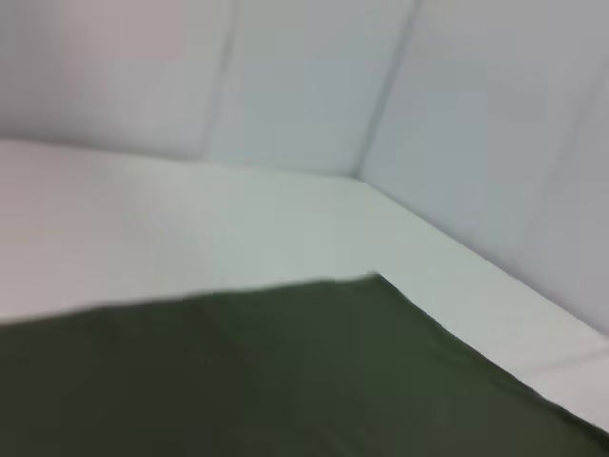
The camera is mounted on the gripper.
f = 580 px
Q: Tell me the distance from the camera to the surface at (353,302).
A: 65.4 cm
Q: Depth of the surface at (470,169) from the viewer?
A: 100.3 cm
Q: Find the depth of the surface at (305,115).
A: 107.0 cm
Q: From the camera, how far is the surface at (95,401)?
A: 39.0 cm
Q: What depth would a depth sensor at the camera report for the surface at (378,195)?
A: 111.7 cm
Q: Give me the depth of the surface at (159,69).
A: 86.9 cm
